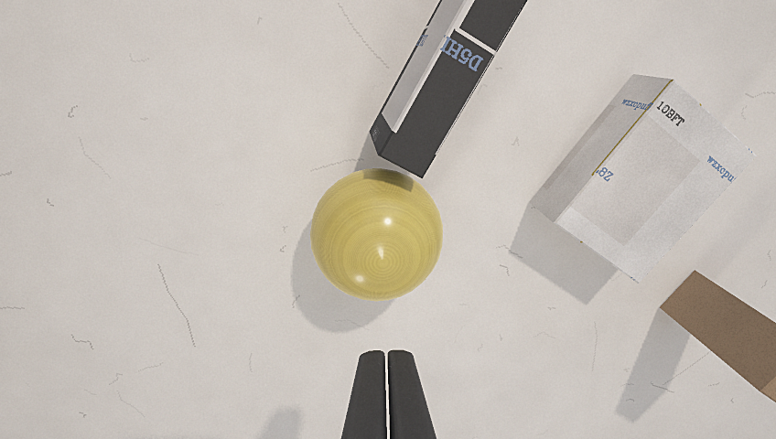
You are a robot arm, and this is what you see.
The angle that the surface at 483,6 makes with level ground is 0°.
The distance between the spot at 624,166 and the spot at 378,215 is 11 centimetres.
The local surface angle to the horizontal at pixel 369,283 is 23°.
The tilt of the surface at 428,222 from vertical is 38°.
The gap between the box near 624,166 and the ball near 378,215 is 5 centimetres.
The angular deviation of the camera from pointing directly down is 21°.
